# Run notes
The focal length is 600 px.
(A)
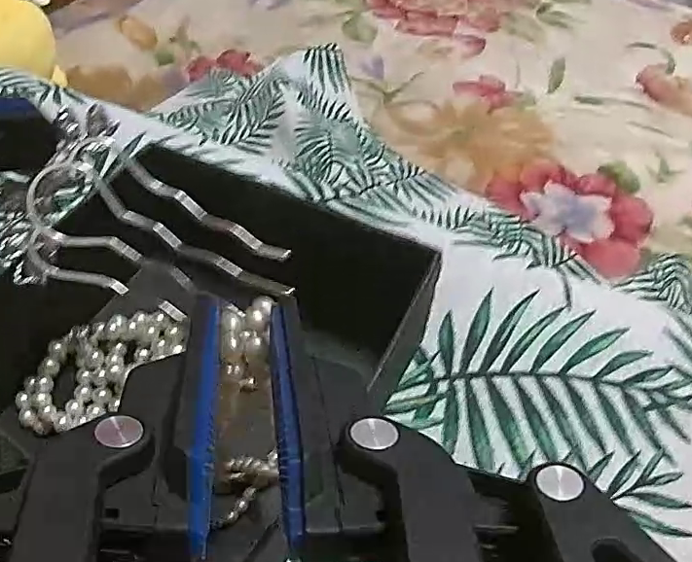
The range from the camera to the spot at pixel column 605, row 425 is 21.5 centimeters.
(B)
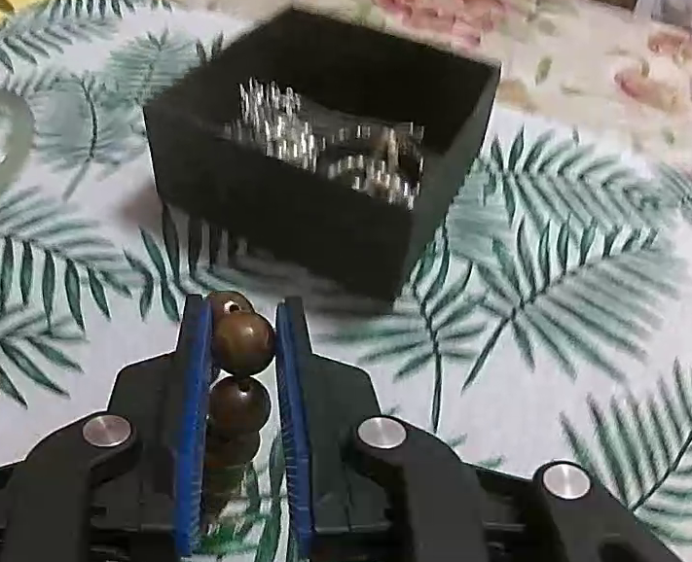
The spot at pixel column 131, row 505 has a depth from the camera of 7.1 centimeters.
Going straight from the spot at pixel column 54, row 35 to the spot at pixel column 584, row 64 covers 94.8 centimeters.
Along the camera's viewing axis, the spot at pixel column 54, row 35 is 38.1 centimeters out.
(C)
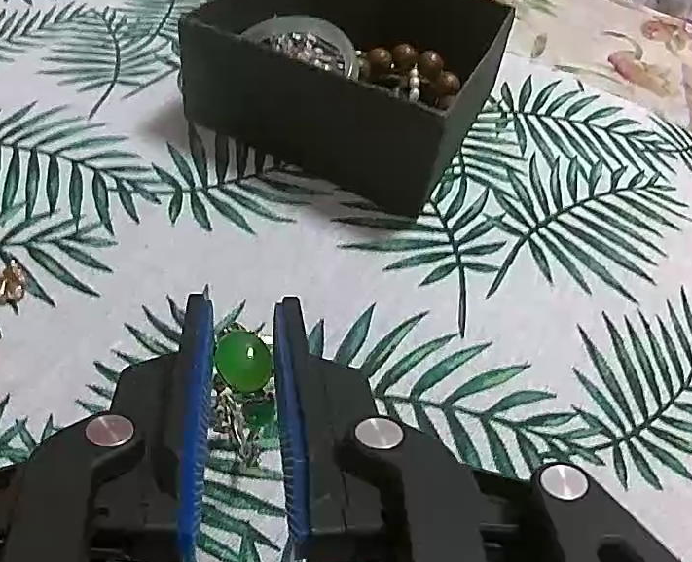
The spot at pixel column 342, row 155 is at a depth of 24.8 centimeters.
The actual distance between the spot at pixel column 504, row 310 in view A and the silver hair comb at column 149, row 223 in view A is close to 15.0 centimeters.
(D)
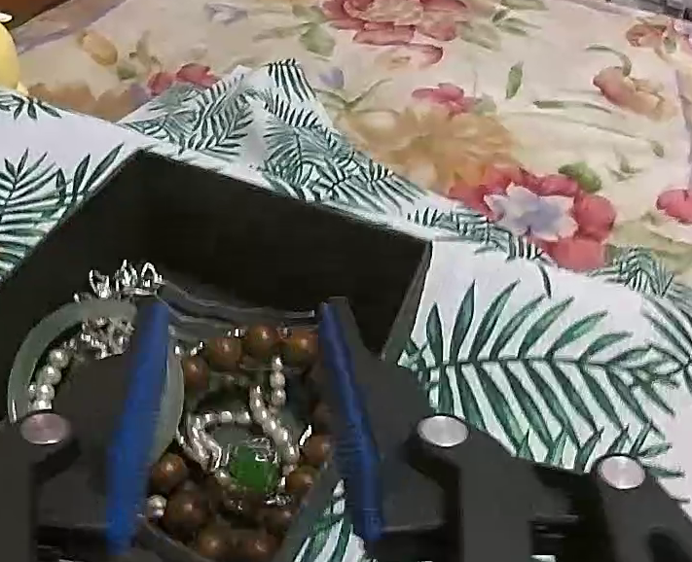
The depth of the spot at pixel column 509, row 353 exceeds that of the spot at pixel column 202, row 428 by 4.3 centimeters.
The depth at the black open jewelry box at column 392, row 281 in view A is 20.3 centimeters.
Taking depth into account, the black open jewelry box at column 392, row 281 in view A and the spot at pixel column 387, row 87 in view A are 67.0 centimeters apart.
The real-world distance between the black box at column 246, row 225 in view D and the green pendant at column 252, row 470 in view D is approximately 9.4 centimeters.
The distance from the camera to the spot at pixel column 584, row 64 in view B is 101.3 centimeters.
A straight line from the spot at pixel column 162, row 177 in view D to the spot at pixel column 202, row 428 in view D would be 10.1 centimeters long.
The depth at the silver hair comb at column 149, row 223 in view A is 23.0 centimeters.
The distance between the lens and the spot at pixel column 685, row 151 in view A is 74.6 centimeters.
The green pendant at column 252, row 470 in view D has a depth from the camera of 18.5 centimeters.
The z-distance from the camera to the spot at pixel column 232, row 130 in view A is 64.7 centimeters.
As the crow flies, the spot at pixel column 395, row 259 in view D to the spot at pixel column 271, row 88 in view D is 53.5 centimeters.
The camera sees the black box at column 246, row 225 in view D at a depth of 22.8 centimeters.
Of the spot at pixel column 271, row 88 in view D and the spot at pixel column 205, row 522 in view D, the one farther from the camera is the spot at pixel column 271, row 88 in view D.
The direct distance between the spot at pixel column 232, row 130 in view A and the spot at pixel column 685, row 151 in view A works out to 62.7 centimeters.
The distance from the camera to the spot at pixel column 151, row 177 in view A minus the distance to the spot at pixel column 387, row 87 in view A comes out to -58.7 centimeters.
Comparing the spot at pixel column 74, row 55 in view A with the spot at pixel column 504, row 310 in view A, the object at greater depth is the spot at pixel column 74, row 55 in view A.
